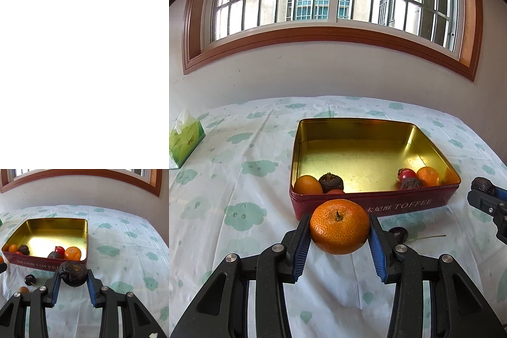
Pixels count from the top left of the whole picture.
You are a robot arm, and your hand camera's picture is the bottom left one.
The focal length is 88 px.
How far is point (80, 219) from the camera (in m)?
0.284
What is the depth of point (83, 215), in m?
0.412
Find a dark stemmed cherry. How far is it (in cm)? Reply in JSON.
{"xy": [30, 280], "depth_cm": 16.5}
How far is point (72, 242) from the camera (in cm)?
27.5
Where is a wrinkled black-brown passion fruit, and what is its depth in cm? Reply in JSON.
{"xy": [73, 274], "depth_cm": 10.3}
